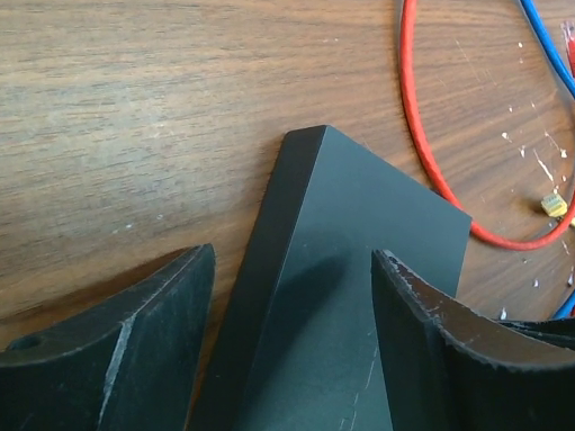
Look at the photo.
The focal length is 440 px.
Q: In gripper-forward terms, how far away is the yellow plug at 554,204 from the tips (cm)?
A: 11.1 cm
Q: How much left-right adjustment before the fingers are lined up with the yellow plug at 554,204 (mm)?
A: right 176 mm
